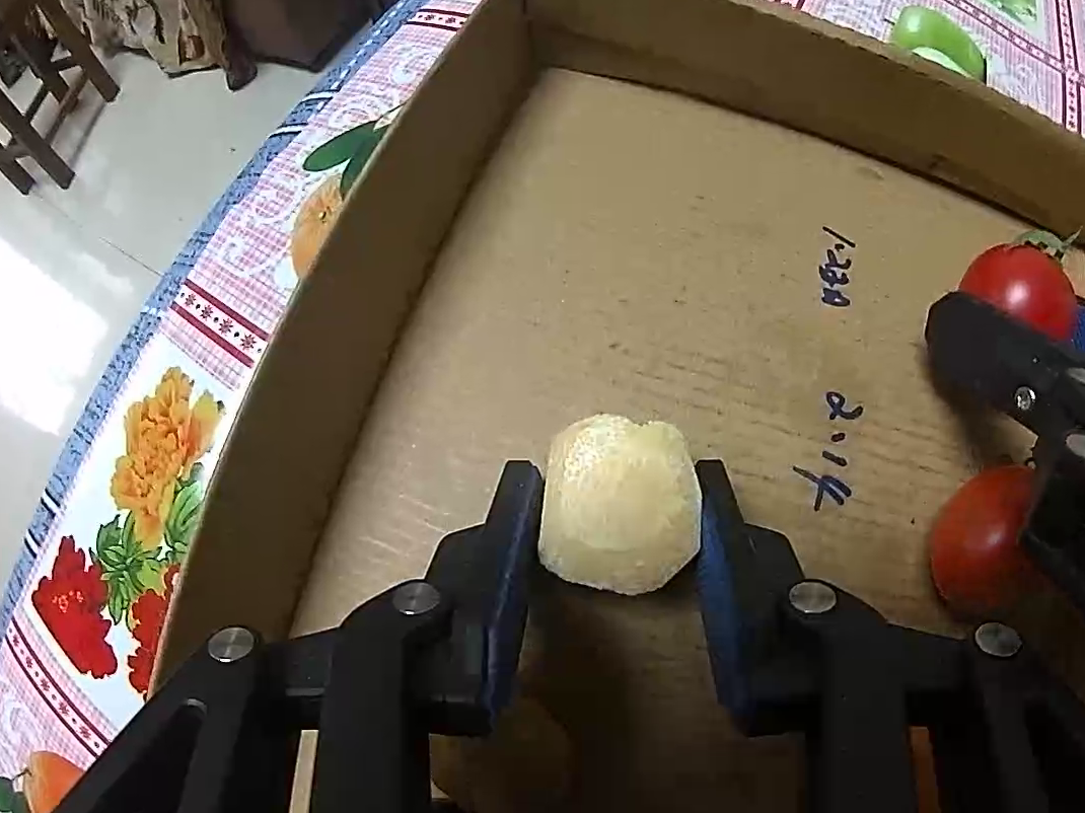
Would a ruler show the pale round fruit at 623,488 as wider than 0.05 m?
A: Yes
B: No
B
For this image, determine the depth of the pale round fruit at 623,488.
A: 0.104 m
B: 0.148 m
A
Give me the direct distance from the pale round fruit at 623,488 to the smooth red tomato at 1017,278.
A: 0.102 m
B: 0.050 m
A
